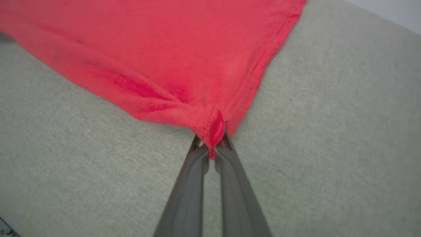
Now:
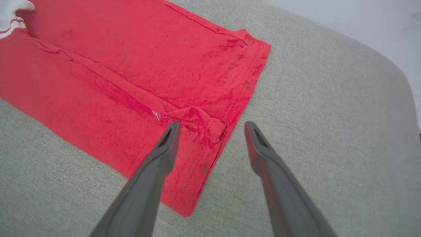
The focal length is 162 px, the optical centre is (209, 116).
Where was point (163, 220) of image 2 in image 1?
hidden
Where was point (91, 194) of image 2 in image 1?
[115, 152]
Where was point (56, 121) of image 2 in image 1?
[85, 75]
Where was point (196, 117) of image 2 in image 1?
moved
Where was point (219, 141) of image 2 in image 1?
moved
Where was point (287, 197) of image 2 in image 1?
on the gripper
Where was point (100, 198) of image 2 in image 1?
[125, 158]
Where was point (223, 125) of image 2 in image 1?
moved
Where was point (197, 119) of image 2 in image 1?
moved
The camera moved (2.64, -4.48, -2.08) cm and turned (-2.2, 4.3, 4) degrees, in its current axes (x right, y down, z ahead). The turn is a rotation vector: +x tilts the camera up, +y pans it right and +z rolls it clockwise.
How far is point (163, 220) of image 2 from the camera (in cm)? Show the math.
In image 1: hidden, so can't triangulate
Depth ≈ 15.5 cm
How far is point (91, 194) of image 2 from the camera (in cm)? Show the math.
In image 1: (115, 152)
Lens distortion: small
Corrected for the turn = (115, 152) rotated by (2.2, -4.3, -4) degrees = (102, 154)
Disparity in y = 154 - 194 = -40 px
Pixels from centre = 154 - 116 = 38 px
Depth = (focal length · move down - pixels from centre · move ahead) / disparity = (162 · (-4.48) - 38 · (-2.08)) / (-40) = (-725.76 - (-79.04)) / (-40) = -646.72 / (-40) = 16.2 cm
